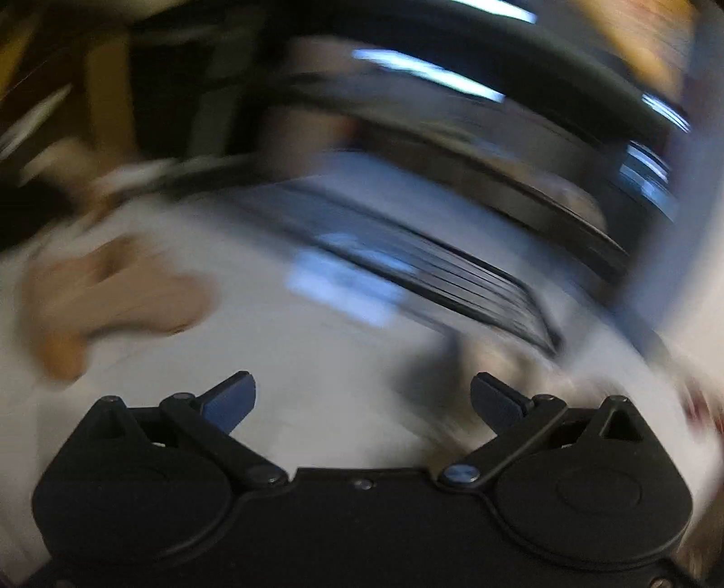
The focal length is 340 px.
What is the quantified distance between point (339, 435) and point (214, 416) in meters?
0.21

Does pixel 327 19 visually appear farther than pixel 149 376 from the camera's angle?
Yes

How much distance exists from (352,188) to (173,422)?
46.20 inches

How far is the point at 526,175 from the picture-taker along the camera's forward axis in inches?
16.31

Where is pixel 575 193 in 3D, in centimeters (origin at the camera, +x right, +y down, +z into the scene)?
(32.4, -16.5, 42.8)

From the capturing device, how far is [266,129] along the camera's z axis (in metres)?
0.71

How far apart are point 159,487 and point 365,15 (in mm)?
687

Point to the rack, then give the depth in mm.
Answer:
(452, 262), 834 mm

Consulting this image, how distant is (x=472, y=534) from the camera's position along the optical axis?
0.134 feet

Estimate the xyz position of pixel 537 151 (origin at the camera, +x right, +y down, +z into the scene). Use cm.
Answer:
(138.9, -119.9, 227.1)

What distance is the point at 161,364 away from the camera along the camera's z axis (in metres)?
0.26

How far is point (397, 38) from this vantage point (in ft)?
1.67

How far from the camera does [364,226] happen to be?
2.650 ft

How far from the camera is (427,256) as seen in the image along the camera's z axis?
2.633 feet

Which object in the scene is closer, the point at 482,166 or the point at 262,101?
the point at 482,166

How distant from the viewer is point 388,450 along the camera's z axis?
287mm

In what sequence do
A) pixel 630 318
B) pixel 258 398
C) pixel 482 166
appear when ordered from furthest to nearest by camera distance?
1. pixel 630 318
2. pixel 482 166
3. pixel 258 398

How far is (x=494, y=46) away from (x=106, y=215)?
0.67 metres
